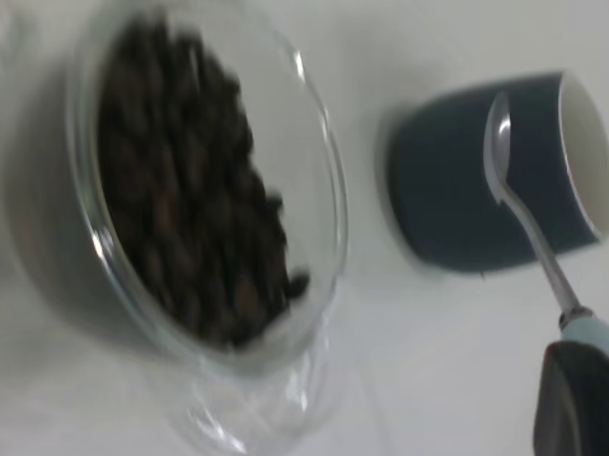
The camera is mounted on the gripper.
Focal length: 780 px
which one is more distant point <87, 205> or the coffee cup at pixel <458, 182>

the coffee cup at pixel <458, 182>

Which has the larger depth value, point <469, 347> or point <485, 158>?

point <469, 347>

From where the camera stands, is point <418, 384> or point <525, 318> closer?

point <418, 384>

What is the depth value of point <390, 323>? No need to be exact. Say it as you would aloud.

three hundred seventy-one millimetres

